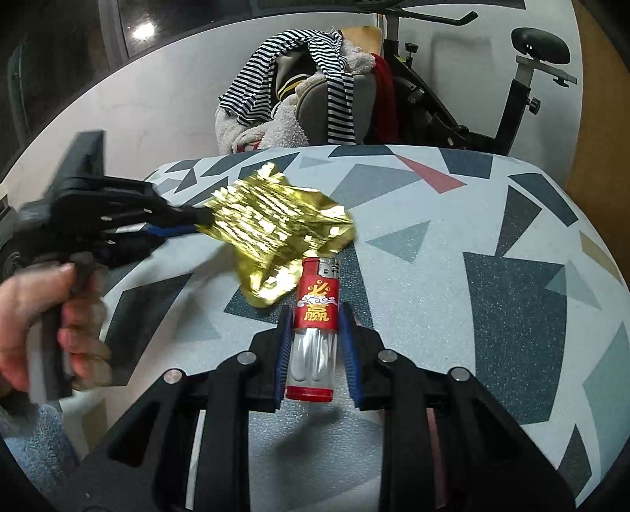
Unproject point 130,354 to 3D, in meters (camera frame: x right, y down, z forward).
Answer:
(-0.170, 0.093, 0.159)

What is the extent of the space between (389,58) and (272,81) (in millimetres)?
516

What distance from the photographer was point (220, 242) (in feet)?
0.834

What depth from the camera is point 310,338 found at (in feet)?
0.375

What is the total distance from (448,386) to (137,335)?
0.244 meters

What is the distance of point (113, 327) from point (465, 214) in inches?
15.60

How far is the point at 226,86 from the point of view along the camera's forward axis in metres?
0.847

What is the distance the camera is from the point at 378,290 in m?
0.172

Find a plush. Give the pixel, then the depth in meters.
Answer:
[287, 126], 0.537 meters

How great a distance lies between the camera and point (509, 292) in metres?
0.140

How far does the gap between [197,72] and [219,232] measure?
103.7cm

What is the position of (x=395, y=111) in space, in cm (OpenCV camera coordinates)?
(27.5, -48.5, 69.9)

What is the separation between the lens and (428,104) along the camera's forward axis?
73.8 cm

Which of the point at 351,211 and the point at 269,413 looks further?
the point at 351,211

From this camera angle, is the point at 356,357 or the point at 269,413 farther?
the point at 269,413

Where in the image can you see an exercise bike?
(524,79)

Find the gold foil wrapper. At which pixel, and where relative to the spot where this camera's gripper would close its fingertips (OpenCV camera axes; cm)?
[276, 221], offset (-3.5, -6.4, 7.6)

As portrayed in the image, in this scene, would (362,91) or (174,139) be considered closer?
(362,91)

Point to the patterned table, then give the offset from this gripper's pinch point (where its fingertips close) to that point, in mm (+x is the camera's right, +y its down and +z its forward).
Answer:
(473,244), offset (140, -44, 55)

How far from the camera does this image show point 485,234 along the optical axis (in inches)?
7.48

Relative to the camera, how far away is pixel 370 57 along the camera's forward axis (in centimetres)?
53.0
